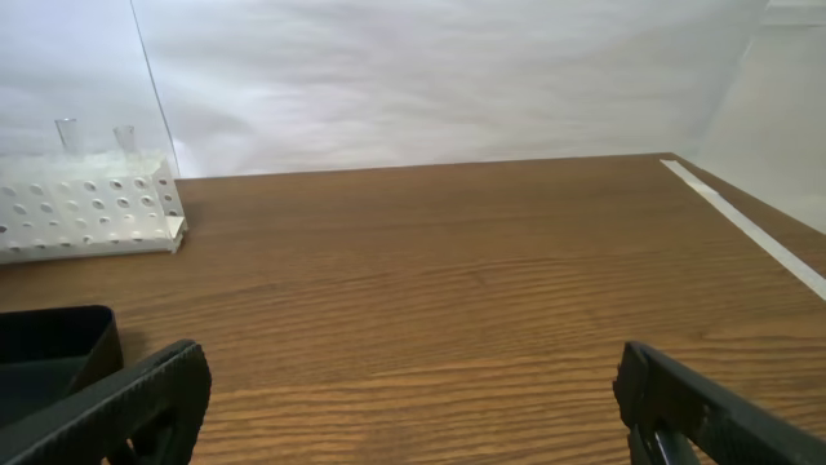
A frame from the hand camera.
- the black rectangular plastic tray near (61, 354) lateral side relative to the gripper: Left
- jaw tip to the white perforated plastic rack near (87, 204) distance: 17.2 inches
- forward distance from the fingertips along the approach axis to the black rectangular plastic tray near (61, 354): 4.9 inches
